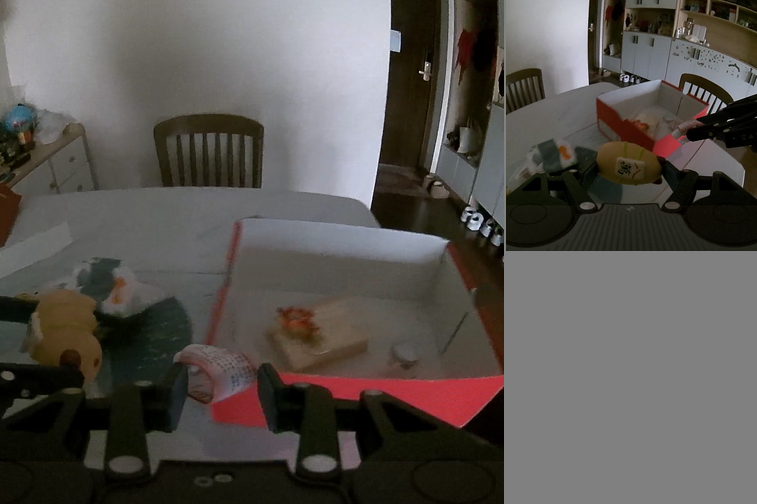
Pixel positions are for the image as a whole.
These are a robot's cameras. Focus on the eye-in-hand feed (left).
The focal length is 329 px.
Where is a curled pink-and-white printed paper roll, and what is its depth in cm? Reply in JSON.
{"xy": [218, 370], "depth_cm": 14.6}
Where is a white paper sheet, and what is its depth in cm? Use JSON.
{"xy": [33, 251], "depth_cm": 57.4}
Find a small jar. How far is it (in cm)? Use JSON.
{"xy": [403, 356], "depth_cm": 34.4}
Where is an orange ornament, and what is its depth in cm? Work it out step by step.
Position in the image: (313, 330)
Edges: (296, 307), (301, 342)
Size in pixels = √((301 − 296)² + (342 − 307)²) = 35 px
Real size ≈ 3.9 cm
Distance = focal length × real size ÷ size in pixels = 329 × 3.9 ÷ 35 = 36.7 cm
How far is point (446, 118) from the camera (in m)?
2.112
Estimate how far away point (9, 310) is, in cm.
20.9
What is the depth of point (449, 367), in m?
0.320
